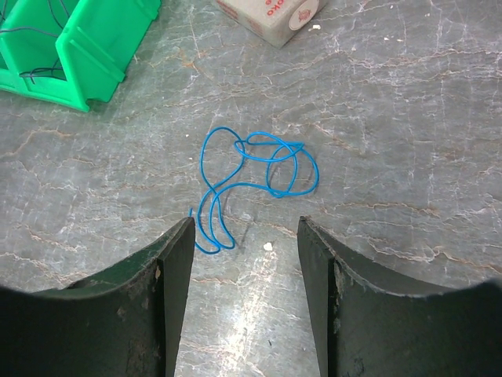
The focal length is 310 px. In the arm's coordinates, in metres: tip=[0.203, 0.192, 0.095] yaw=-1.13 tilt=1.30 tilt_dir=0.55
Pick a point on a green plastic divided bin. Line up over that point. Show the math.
Green plastic divided bin: at (102, 34)
Where the gripper would land: (289, 255)
Gap right in the image: about -0.172 m
Gap up in the image: about 0.235 m
Image right, in the arm's axes = (cos(yaw), sin(yaw)) = (cos(-1.13), sin(-1.13)) = (0.427, -0.904)
Image up, in the arm's axes = (-sin(yaw), cos(yaw)) = (0.904, 0.427)
Move = gap right * image right + gap up * image up = -0.172 * (0.427, -0.904) + 0.235 * (0.904, 0.427) = (0.139, 0.256) m
Goal = tip + move = (0.203, 0.192) + (0.139, 0.256) = (0.342, 0.448) m
Length of the move = sqrt(0.139^2 + 0.256^2) = 0.291 m
Lined up to begin with (within 0.02 m)? 0.291 >= 0.02, so no
